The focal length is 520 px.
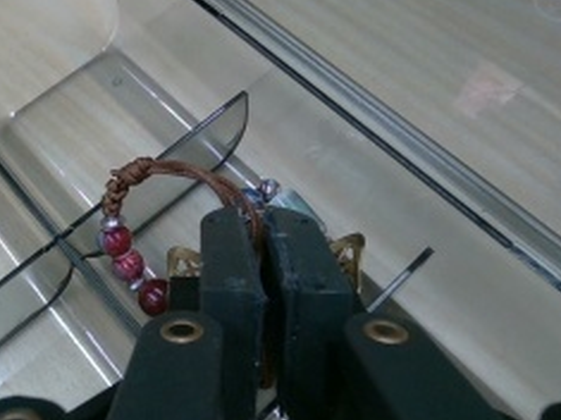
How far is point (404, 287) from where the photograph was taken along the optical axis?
140mm

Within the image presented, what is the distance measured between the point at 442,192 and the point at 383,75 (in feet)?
0.26

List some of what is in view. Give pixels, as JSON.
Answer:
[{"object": "beaded bracelet", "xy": [137, 230]}]

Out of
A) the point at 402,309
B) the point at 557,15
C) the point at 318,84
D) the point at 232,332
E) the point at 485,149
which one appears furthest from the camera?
the point at 557,15

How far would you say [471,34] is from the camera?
180 mm

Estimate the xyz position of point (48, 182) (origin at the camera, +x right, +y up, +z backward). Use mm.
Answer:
(-69, 8, -147)

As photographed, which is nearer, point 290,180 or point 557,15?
point 290,180

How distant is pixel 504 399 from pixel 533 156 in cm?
7.1

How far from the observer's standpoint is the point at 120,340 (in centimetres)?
12.9

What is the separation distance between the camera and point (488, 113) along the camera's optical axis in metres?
0.17

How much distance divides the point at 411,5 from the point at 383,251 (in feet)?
0.30

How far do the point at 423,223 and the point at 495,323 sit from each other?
3.1 cm

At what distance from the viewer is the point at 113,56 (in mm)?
168

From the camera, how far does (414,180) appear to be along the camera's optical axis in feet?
0.51

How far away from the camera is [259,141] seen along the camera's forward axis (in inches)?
6.16

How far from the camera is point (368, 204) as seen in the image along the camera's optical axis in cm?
15.0

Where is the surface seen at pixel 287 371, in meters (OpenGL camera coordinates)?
(0.001, -0.024, -0.078)

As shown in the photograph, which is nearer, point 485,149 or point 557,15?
point 485,149
